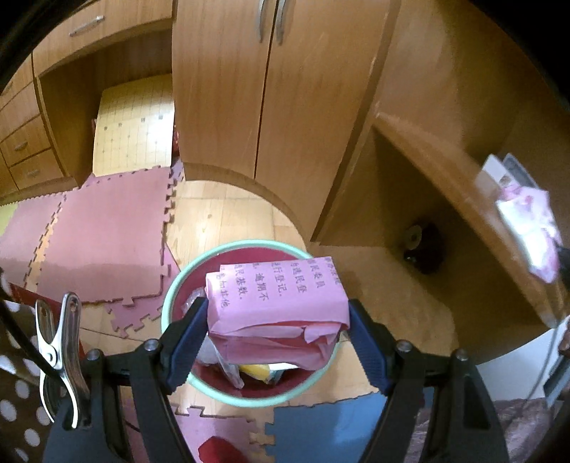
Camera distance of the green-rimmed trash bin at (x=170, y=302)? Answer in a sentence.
The camera is separated from the green-rimmed trash bin at (x=170, y=302) by 265 millimeters.
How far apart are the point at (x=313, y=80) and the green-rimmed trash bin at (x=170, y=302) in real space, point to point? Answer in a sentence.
The straight-line distance between the point at (x=313, y=80) and the green-rimmed trash bin at (x=170, y=302) is 458 millimeters.
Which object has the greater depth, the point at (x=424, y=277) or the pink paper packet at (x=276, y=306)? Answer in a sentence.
Of the point at (x=424, y=277) and the pink paper packet at (x=276, y=306), the one sitting further away is the point at (x=424, y=277).
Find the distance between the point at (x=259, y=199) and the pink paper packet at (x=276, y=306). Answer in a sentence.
As the crow flies, the point at (x=259, y=199) to the pink paper packet at (x=276, y=306) is 700 millimeters.
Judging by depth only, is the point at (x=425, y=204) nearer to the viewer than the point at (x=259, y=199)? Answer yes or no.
yes
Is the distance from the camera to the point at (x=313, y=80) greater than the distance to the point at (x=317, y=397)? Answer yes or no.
no
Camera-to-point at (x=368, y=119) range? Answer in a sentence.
In this image, the depth of the point at (x=368, y=119) is roughly 274 millimeters.
